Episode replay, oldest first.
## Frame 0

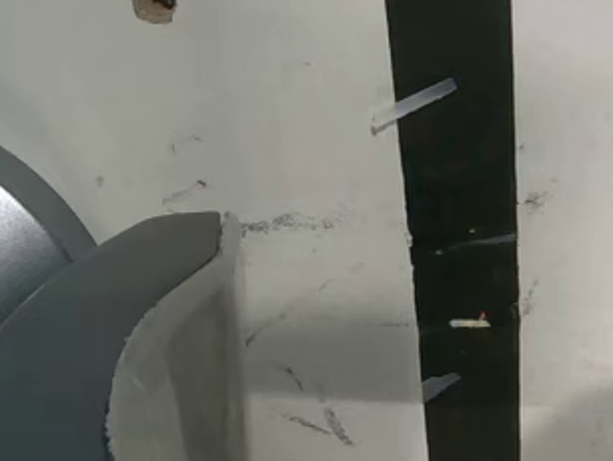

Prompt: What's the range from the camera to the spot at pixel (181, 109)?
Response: Somewhere near 15.3cm.

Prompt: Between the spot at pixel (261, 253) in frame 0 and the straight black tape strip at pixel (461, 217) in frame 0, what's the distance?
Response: It's about 4.1cm.

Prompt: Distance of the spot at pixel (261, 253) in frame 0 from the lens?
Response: Looks like 16.4cm.

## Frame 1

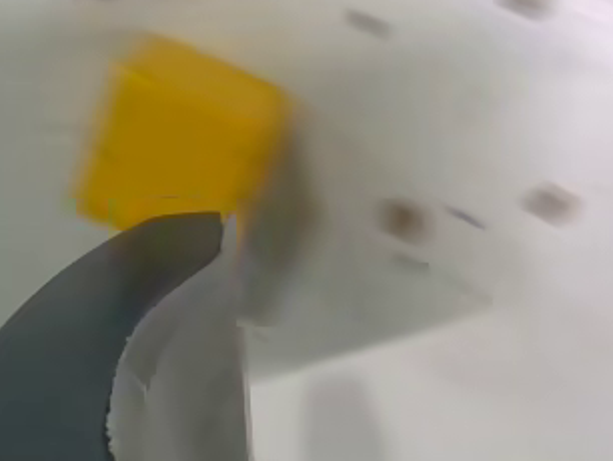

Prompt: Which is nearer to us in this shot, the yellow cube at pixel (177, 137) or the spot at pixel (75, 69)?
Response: The yellow cube at pixel (177, 137), by the look of it.

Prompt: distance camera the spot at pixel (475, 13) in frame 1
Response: The camera is 20.3cm from the spot at pixel (475, 13) in frame 1.

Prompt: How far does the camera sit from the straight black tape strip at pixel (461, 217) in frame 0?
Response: It's about 15.3cm away.

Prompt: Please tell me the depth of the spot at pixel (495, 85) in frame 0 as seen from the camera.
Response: 14.1cm or so.

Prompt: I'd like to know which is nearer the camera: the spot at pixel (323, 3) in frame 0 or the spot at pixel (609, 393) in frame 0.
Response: Going with the spot at pixel (323, 3) in frame 0.

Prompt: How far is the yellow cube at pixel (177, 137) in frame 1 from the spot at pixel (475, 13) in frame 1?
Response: Roughly 8.1cm.

